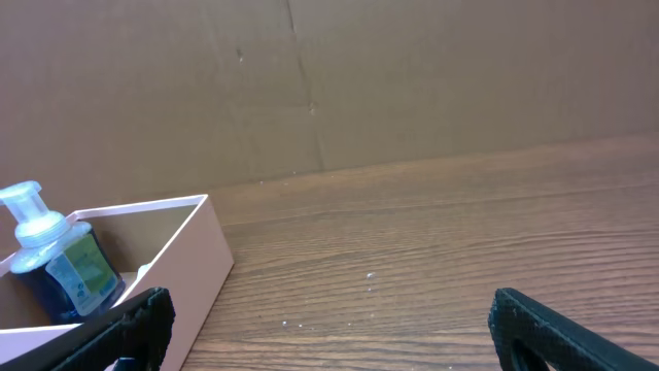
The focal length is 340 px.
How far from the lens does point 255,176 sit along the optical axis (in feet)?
2.184

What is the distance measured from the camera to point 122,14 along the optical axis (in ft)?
1.793

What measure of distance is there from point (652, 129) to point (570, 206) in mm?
285

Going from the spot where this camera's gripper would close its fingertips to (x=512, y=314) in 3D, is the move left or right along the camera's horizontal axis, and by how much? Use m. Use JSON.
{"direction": "right", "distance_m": 0.047}

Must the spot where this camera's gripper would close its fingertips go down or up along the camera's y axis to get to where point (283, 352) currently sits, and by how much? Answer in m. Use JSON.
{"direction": "down", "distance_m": 0.117}

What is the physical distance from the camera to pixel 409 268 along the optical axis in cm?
36.6

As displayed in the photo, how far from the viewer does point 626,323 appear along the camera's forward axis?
0.264 meters

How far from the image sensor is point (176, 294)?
307mm

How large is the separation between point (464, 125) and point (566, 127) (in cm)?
16.5

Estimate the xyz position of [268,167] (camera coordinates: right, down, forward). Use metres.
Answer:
(-0.114, -0.033, 0.653)

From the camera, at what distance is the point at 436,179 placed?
534 millimetres

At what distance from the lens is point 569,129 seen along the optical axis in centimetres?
55.2

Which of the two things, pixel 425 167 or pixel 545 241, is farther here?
pixel 425 167

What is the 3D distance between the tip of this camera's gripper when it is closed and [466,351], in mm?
230

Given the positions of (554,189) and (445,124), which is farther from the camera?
(445,124)

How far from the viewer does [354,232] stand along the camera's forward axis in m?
0.446

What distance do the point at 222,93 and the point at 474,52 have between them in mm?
421

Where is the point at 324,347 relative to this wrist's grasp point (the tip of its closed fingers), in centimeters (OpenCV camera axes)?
(-0.1, 11.1, 20.1)

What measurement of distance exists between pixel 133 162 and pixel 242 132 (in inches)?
9.97

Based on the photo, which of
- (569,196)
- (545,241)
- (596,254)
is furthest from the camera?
(569,196)

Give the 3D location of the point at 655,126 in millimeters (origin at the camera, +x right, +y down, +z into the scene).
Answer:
(531, -93, 535)

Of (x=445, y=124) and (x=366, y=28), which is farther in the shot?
(x=445, y=124)

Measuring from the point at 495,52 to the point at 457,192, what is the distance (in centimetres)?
22.6

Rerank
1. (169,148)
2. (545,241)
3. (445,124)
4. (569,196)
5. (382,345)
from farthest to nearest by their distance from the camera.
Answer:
1. (169,148)
2. (445,124)
3. (569,196)
4. (545,241)
5. (382,345)

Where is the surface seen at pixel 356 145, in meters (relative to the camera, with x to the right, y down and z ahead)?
(0.055, -0.070, 0.611)

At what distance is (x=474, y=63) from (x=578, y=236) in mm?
297

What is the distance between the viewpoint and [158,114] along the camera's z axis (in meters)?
0.625
